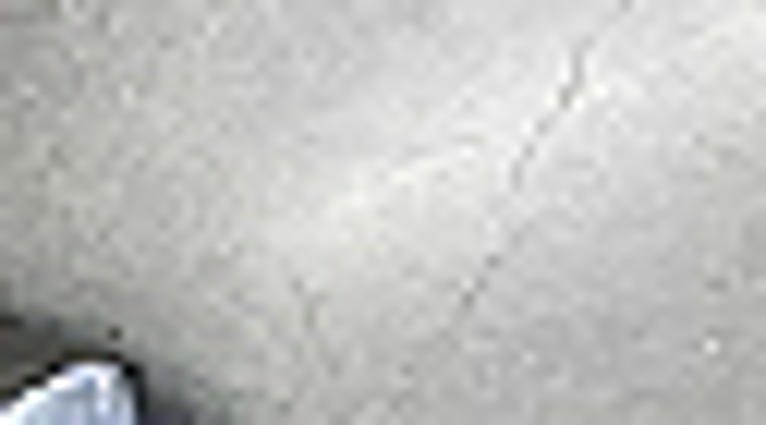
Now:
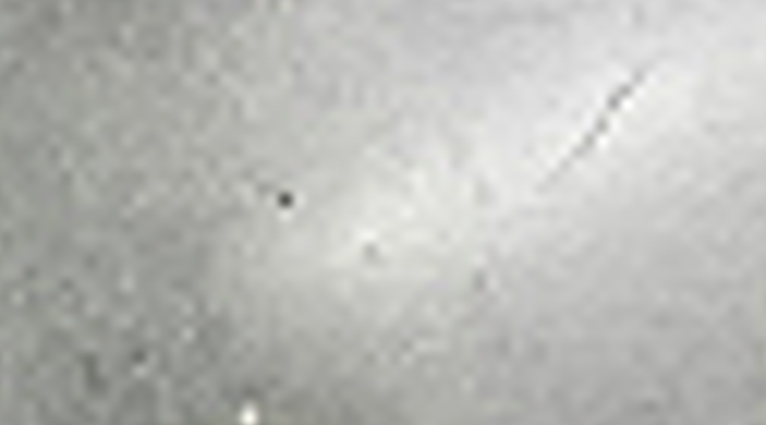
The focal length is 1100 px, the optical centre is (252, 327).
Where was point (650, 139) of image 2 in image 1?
[533, 317]
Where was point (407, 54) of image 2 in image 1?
[258, 170]
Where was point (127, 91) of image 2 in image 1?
out of view
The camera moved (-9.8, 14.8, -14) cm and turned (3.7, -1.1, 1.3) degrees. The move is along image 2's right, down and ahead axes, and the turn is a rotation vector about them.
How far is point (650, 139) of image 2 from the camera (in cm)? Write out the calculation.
In image 1: (533, 317)
Lens distortion: small
With the camera's turn undone = (533, 317) rotated by (-3.7, 1.1, -1.3) degrees = (557, 382)
Shift in y = 382 - 139 = 243 px
Pixels from centre = 382 - 327 = 55 px
Depth = (focal length * move down - pixels from centre * move ahead) / shift = (1100 * 14.8 - 55 * (-14)) / 243 = (16280 - (-770)) / 243 = 17050 / 243 = 70.2 cm
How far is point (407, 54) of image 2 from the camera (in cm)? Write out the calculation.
In image 1: (258, 170)
Lens distortion: small
With the camera's turn undone = (258, 170) rotated by (-3.7, 1.1, -1.3) degrees = (276, 242)
Shift in y = 242 - 54 = 188 px
Pixels from centre = 242 - 327 = -85 px
Depth = (focal length * move down - pixels from centre * move ahead) / shift = (1100 * 14.8 - (-85) * (-14)) / 188 = (16280 - 1190) / 188 = 15090 / 188 = 80.3 cm
